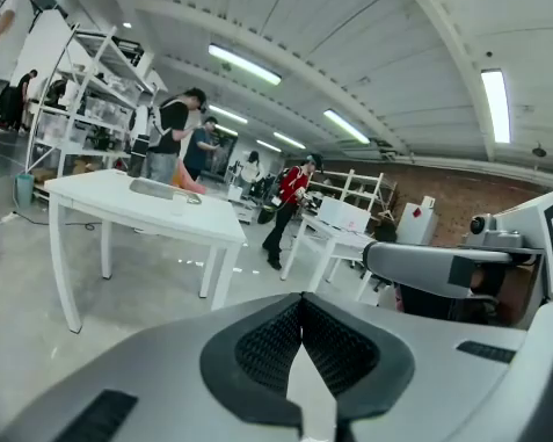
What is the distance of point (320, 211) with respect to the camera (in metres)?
1.84

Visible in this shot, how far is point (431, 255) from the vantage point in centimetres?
9.2

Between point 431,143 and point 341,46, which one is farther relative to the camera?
point 431,143

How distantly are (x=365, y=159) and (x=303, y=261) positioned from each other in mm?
3742

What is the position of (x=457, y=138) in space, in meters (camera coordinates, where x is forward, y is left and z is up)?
(1.981, -3.240, 1.445)

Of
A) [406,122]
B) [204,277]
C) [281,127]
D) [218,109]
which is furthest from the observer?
[281,127]

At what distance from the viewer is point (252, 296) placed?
1627mm

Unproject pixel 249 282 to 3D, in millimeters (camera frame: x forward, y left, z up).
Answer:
(1824, 285, -646)

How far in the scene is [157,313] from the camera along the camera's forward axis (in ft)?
3.39

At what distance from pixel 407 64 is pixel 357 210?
78.98 inches

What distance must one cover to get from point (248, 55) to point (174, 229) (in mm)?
3362

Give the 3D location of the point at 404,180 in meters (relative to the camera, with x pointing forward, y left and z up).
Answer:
(3.408, -2.984, 0.921)

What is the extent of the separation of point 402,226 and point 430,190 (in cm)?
114.1

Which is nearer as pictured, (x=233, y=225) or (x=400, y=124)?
(x=233, y=225)

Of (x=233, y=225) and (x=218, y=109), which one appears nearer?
(x=233, y=225)

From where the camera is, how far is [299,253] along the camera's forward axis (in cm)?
306.0

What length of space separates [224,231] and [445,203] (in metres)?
3.94

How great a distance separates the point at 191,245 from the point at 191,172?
1658mm

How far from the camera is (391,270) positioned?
0.11 m

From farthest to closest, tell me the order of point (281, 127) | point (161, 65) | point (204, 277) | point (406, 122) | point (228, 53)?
point (281, 127), point (161, 65), point (406, 122), point (228, 53), point (204, 277)

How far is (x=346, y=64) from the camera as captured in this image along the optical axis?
1.81 meters

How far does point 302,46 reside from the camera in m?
1.79

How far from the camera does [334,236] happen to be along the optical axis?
1.37m
